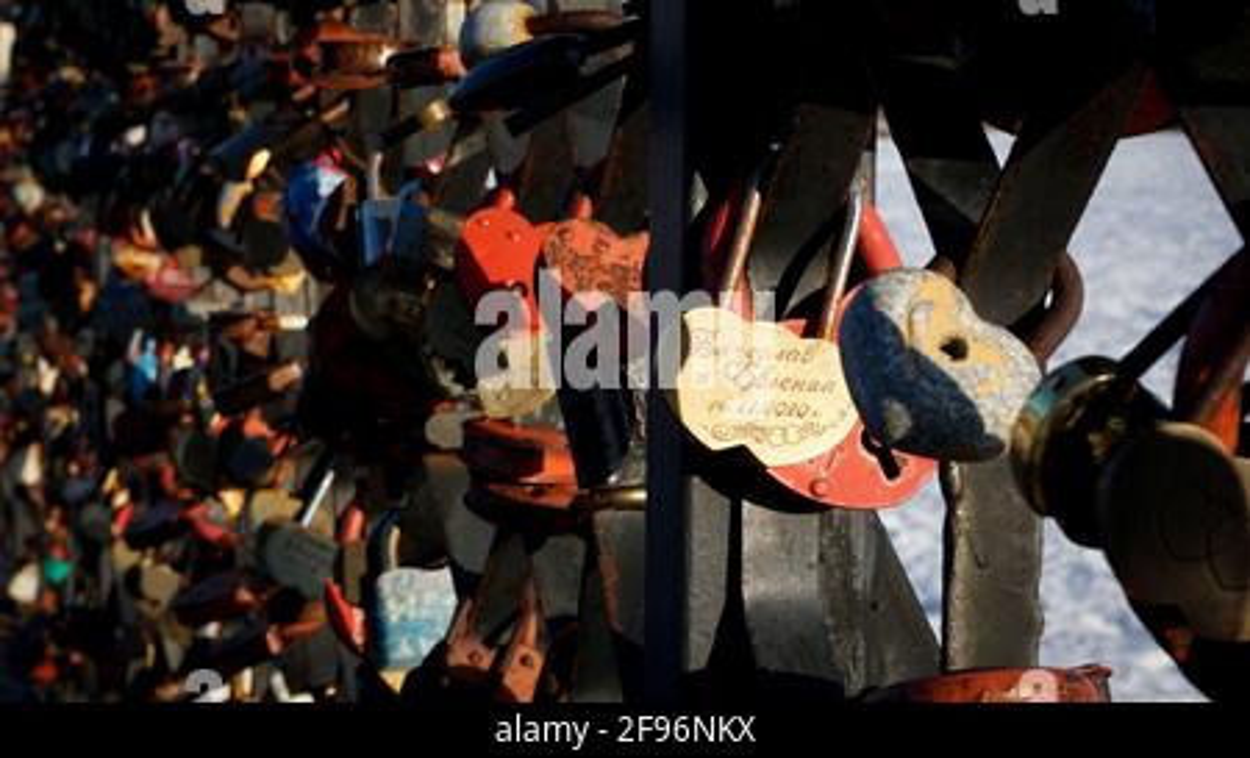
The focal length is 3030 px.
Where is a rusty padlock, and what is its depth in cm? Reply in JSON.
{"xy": [856, 448], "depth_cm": 104.3}
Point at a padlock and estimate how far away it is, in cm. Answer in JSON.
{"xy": [754, 367], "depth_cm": 101.5}
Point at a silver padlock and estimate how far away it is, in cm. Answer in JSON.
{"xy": [931, 367], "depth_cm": 91.1}
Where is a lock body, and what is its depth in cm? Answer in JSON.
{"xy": [1076, 440], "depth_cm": 84.7}
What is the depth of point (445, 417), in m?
1.603
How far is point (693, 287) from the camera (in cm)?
107.1
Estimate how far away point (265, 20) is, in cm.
223.1
